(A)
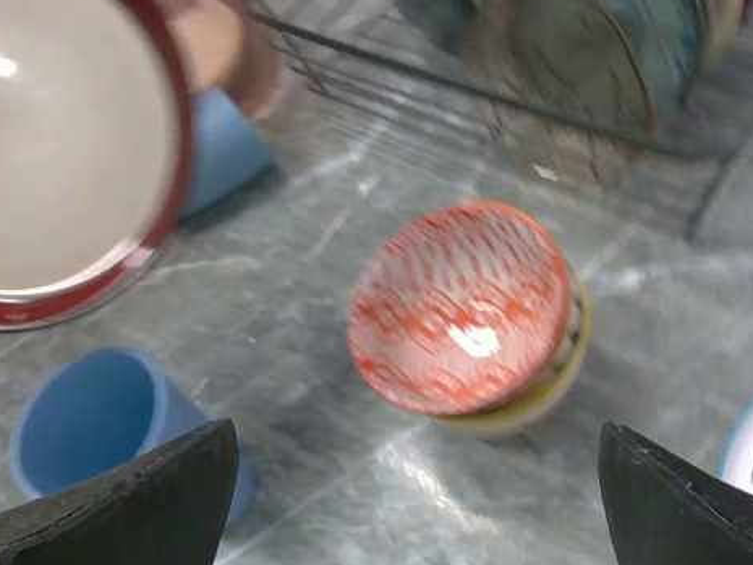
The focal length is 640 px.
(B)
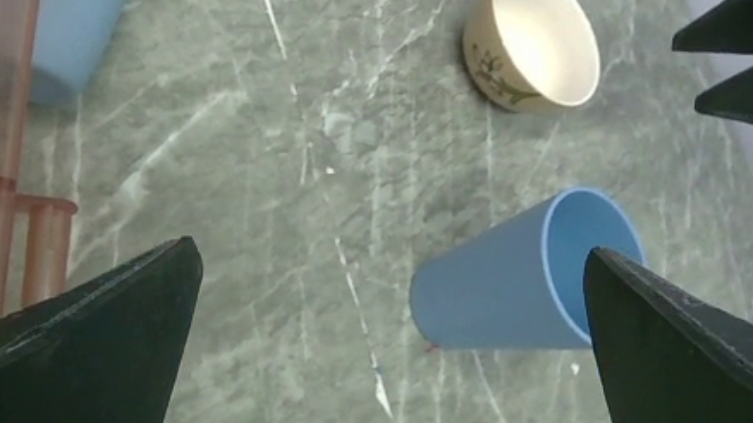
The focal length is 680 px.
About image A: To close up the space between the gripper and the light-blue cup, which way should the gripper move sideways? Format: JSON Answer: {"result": "left"}
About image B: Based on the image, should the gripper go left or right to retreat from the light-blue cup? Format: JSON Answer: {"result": "left"}
